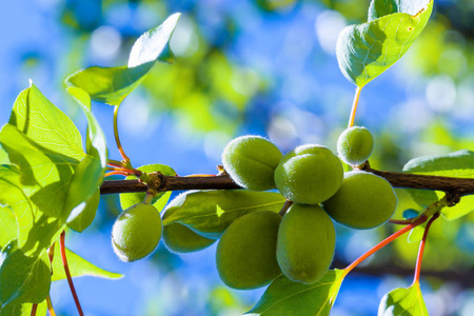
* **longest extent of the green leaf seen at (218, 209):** 2 in
